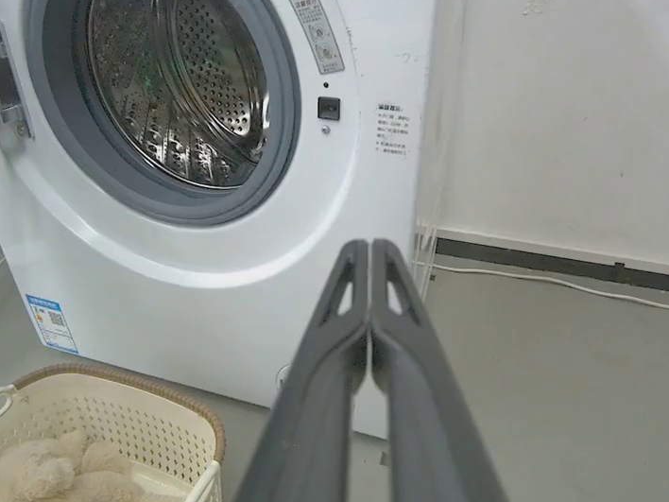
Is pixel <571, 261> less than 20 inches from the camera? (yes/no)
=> no
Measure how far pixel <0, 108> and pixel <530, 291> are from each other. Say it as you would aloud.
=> thirty-eight inches
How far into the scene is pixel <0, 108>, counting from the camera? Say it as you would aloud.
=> twenty-two inches
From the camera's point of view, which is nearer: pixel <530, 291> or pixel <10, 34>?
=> pixel <10, 34>
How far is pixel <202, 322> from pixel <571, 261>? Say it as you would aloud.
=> thirty inches
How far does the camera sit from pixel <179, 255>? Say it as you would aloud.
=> twenty-four inches
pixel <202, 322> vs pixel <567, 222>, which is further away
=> pixel <567, 222>
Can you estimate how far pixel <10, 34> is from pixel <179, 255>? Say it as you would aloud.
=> twelve inches
